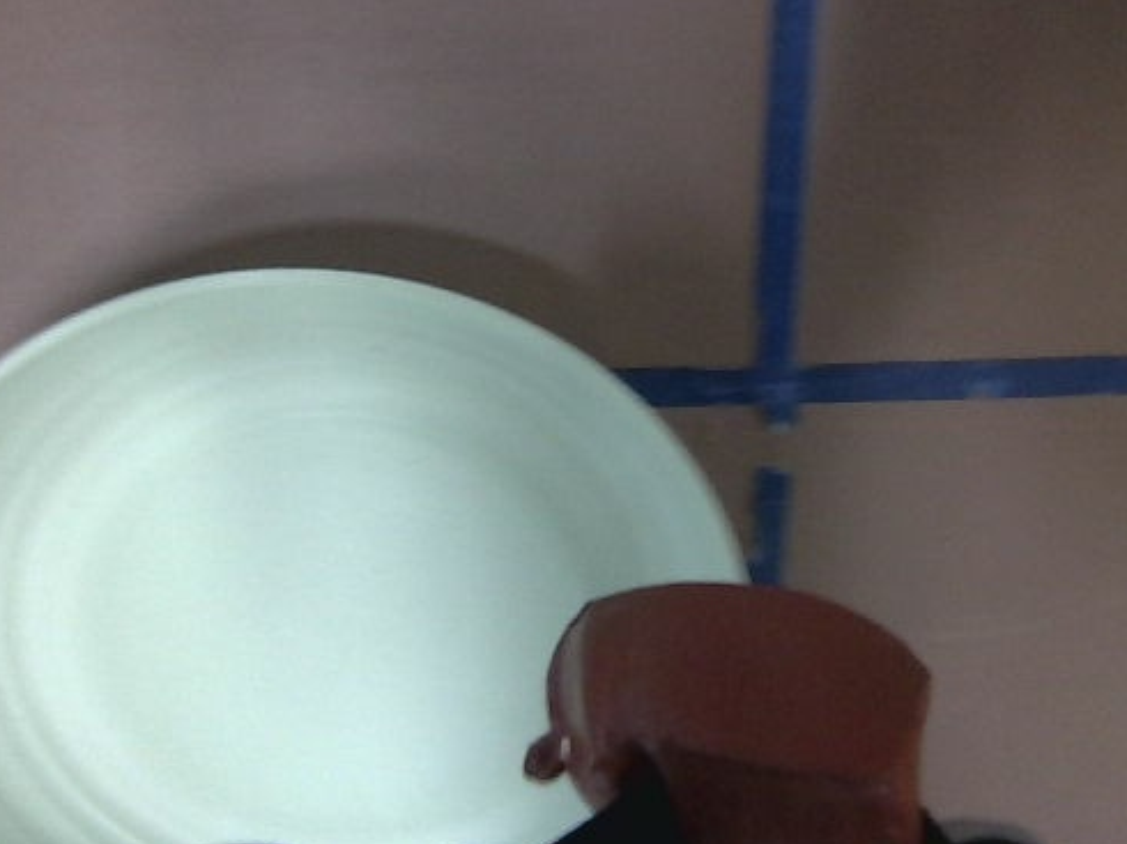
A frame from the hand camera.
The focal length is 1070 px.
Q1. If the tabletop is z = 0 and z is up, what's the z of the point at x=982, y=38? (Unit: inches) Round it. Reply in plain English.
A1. It's 0 in up.

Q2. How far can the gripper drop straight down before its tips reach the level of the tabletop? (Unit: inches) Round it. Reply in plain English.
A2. I'd estimate 4 in.

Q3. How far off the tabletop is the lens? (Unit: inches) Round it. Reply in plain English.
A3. The camera is at 9 in.

